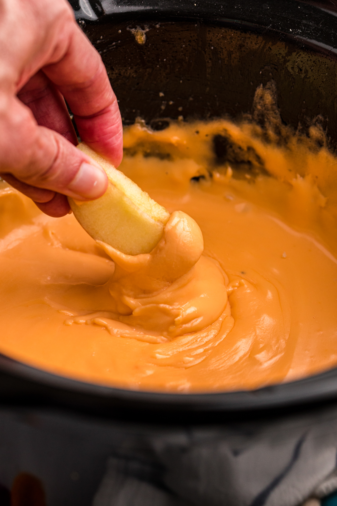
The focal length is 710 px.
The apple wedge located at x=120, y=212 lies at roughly 28 centimeters from the camera.
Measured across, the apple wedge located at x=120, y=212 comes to 3 centimeters.
